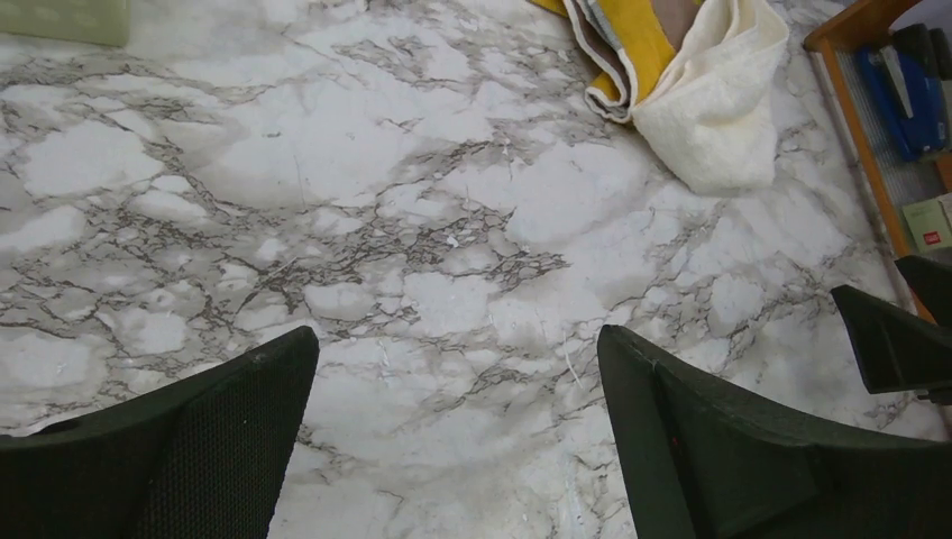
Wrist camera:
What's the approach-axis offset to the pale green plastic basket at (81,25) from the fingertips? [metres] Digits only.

0.179

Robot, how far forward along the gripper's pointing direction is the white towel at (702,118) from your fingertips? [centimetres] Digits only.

25.7

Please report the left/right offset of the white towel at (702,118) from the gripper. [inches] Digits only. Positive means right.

7.3

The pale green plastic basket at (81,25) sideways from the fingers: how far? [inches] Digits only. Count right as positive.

-7.8

